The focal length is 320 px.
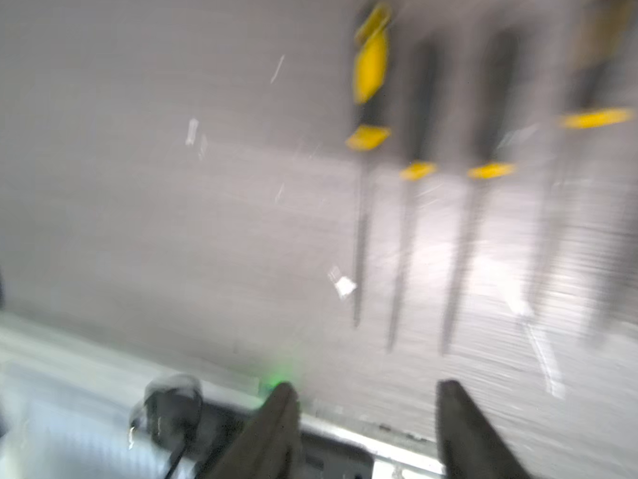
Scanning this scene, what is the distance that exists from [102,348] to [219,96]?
23.9 cm

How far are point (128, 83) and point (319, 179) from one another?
0.430 feet

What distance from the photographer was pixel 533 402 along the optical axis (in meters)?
0.181

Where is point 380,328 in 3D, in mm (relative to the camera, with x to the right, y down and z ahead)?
(40, 53, 202)

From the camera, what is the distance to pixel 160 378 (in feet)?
0.957

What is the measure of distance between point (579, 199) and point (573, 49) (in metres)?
0.064

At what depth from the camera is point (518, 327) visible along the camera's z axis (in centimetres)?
16.9

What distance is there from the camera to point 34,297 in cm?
31.5

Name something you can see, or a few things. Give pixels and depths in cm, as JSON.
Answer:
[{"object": "files", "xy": [415, 172], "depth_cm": 16.1}]

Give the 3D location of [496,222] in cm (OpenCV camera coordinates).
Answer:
(9.3, -0.8, 15.4)

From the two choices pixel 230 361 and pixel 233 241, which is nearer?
pixel 233 241

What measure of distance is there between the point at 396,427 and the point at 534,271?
0.140 metres

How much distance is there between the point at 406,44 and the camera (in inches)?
5.57

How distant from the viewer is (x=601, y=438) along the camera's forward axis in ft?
0.569

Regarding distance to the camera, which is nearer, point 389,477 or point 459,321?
point 459,321

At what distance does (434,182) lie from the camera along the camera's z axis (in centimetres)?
16.0

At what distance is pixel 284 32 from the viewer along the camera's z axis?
0.528 feet

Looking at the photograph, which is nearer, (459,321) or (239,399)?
(459,321)
